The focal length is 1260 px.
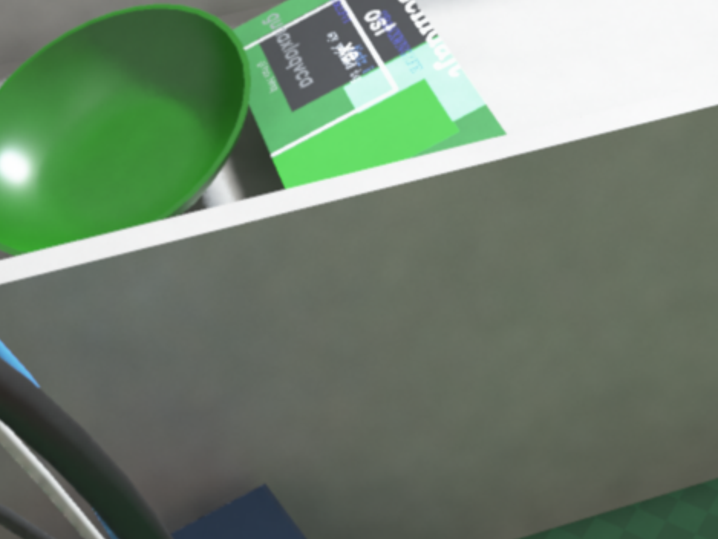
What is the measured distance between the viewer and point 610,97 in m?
0.635

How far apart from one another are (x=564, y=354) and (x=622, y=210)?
55mm

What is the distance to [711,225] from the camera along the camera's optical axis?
371 mm

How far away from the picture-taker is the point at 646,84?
0.641 meters

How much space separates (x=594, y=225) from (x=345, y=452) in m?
0.103

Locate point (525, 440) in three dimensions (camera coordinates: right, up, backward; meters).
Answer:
(0.054, -0.056, -0.410)

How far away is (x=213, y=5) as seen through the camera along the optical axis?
0.717 m

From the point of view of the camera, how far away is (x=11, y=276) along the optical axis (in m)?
0.309

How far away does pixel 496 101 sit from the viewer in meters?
0.639

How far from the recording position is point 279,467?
1.255 feet

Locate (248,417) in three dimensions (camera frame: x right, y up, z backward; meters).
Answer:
(-0.032, -0.043, -0.364)

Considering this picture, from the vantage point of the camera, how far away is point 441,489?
16.28 inches

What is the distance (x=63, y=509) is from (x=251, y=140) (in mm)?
371

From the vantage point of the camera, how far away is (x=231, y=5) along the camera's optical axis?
2.364ft

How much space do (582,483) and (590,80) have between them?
27.6cm

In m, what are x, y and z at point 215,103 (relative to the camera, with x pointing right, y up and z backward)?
(-0.068, 0.078, -0.594)
